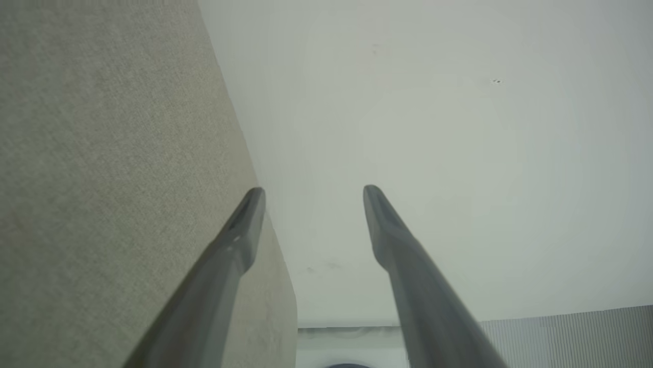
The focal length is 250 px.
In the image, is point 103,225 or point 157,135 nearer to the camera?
point 103,225

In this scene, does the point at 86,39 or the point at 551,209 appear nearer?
the point at 86,39

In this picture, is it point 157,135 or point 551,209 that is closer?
point 157,135

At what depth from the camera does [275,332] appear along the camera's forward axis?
44.1 cm

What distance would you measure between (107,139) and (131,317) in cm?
11.8

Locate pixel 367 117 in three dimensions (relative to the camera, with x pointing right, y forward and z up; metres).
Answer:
(0.100, 0.587, 0.138)

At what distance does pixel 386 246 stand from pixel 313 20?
1.656 feet

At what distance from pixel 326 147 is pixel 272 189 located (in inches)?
7.89

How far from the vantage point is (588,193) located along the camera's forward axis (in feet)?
2.309

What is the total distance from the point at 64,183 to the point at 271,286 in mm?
376

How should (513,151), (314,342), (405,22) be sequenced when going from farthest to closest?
(314,342)
(513,151)
(405,22)

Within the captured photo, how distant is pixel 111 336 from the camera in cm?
14.6

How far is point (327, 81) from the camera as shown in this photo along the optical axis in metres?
0.536

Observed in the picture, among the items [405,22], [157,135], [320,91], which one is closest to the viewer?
[157,135]

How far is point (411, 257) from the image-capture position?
0.236 feet

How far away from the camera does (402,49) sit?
0.502m

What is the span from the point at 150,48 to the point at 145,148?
86 mm

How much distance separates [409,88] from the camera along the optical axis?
1.798ft

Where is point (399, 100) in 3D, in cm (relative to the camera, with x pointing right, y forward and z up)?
(16.9, 56.5, 17.3)

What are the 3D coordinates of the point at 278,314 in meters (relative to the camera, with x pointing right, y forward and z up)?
(-0.089, 0.478, -0.264)

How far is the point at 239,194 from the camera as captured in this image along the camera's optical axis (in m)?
0.353

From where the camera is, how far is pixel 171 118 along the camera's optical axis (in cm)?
21.8

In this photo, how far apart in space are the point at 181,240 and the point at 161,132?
93 millimetres
